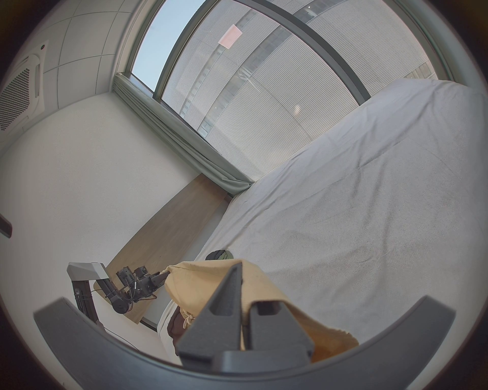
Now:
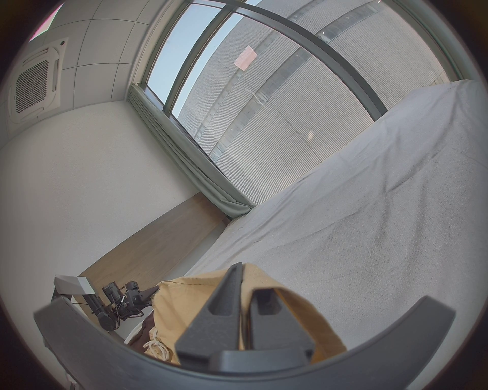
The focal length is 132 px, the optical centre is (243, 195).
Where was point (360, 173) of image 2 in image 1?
[343, 152]
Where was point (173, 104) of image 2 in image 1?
[163, 90]
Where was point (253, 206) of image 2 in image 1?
[252, 182]
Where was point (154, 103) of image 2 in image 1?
[142, 91]
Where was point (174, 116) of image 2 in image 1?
[164, 101]
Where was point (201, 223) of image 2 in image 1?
[207, 202]
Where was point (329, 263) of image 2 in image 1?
[324, 211]
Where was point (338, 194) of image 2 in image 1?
[327, 168]
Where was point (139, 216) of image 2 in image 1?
[148, 204]
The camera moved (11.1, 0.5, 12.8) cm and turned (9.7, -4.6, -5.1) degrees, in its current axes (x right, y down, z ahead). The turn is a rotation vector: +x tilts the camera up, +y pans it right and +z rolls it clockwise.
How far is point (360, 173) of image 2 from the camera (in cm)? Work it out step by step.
In image 1: (343, 152)
Lens distortion: too large to triangulate
Depth ≈ 33.8 cm
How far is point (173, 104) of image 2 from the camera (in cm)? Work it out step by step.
In image 1: (163, 90)
Lens distortion: too large to triangulate
Depth ≈ 133.9 cm
